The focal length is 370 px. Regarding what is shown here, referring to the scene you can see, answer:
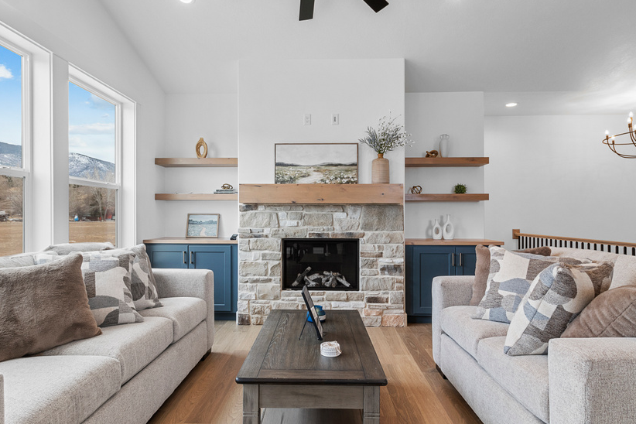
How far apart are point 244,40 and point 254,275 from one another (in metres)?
2.42

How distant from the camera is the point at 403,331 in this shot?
373cm

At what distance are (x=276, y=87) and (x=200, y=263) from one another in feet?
6.93

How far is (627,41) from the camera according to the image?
372 cm

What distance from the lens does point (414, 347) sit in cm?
322

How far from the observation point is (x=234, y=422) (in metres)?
1.97

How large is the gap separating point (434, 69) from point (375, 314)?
108 inches

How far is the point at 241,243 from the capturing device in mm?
3993

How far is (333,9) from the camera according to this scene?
355cm

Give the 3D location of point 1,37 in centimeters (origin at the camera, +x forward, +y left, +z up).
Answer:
(259, 217, 119)

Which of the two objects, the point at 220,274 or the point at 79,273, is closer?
the point at 79,273

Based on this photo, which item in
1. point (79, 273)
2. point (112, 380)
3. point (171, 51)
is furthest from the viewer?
point (171, 51)

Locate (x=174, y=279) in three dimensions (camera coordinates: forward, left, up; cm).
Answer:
(286, 111, -53)

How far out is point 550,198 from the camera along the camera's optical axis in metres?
5.53

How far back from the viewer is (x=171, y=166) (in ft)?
15.7

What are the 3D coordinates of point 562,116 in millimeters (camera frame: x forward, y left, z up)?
(5593, -3581, 1386)

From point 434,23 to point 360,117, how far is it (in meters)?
1.10

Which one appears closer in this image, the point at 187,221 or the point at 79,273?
the point at 79,273

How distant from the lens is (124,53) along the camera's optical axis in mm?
3823

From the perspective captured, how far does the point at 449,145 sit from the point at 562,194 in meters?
2.27

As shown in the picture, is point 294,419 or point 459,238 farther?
point 459,238

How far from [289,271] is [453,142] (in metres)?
2.53

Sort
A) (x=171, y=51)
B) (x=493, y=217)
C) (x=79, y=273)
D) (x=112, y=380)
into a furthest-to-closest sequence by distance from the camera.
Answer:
(x=493, y=217), (x=171, y=51), (x=79, y=273), (x=112, y=380)
